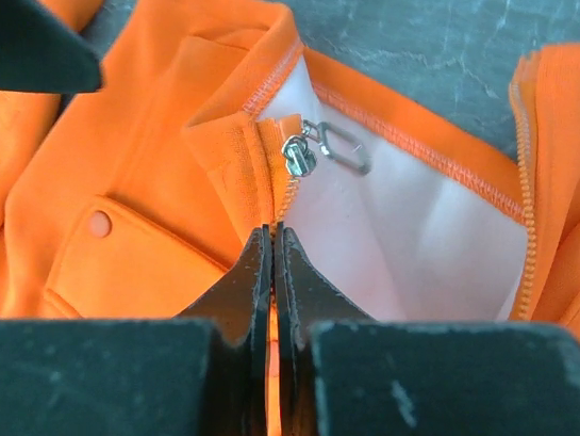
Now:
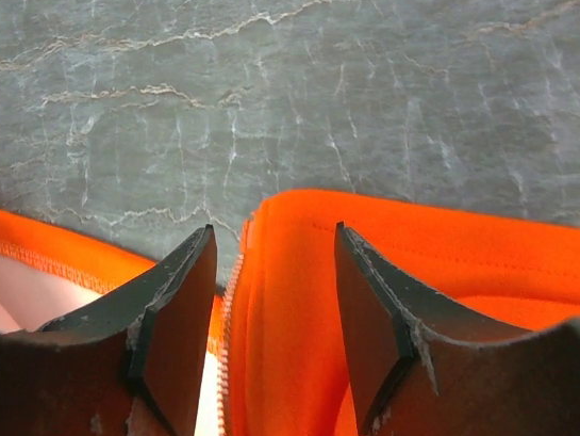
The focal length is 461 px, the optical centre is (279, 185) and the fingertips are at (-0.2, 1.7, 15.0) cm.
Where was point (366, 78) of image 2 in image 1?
out of view
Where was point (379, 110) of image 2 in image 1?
out of view
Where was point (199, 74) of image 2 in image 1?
out of view
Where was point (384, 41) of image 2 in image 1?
out of view
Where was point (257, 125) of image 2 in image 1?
[533, 2]
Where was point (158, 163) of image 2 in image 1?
[423, 17]
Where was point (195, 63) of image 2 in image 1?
out of view
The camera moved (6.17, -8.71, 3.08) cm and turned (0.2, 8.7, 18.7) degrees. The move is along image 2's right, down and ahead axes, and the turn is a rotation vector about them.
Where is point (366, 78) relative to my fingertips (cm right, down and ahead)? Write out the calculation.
Same point in image 1: out of view, so can't triangulate
Estimated depth ~ 18.5 cm
Right of the camera = (x - centre x) * depth / focal length = (366 - 279) * 18.5 / 461 = 3.5 cm
Down from the camera = (y - centre y) * depth / focal length = (78 - 185) * 18.5 / 461 = -4.3 cm
From the fingertips = (right, down, depth) - fingertips = (3.5, -4.3, 18.5) - (-0.2, 1.7, 15.0) = (3.7, -6.0, 3.5) cm
Would closing now pinch that exact spot? no
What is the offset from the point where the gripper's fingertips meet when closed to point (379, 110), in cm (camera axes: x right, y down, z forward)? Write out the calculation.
Same point in image 1: out of view, so can't triangulate
Estimated depth ~ 18.1 cm
Right of the camera = (x - centre x) * depth / focal length = (379 - 279) * 18.1 / 461 = 3.9 cm
Down from the camera = (y - centre y) * depth / focal length = (110 - 185) * 18.1 / 461 = -2.9 cm
From the fingertips = (right, down, depth) - fingertips = (3.9, -2.9, 18.1) - (-0.2, 1.7, 15.0) = (4.1, -4.6, 3.1) cm
Would closing now pinch that exact spot? no
